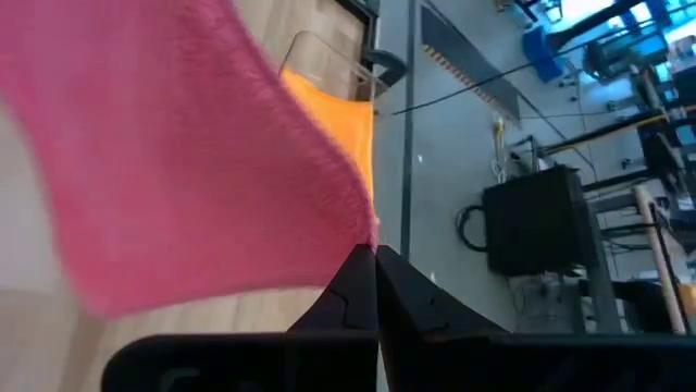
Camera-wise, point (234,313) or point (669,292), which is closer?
Of point (234,313) and point (669,292), the one in front from the camera's view is point (234,313).
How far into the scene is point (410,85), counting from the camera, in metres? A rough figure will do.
Relative to the camera, point (410,85) sits at a depth of 2.2 metres.
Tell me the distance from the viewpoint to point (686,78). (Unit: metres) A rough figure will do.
From where the picture was taken, point (686,78) is about 2.5 metres away.
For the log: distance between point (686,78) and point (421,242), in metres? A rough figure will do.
A straight line from point (686,78) to point (421,242) would be 2.4 metres long.
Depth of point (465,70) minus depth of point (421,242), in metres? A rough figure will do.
Point (465,70) is more remote from the camera than point (421,242) by 0.9 metres.
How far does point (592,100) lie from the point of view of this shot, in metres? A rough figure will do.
Point (592,100) is at a depth of 3.2 metres.
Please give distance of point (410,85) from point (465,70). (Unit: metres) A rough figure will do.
The segment joining point (410,85) and point (465,70) has a length of 0.8 metres.
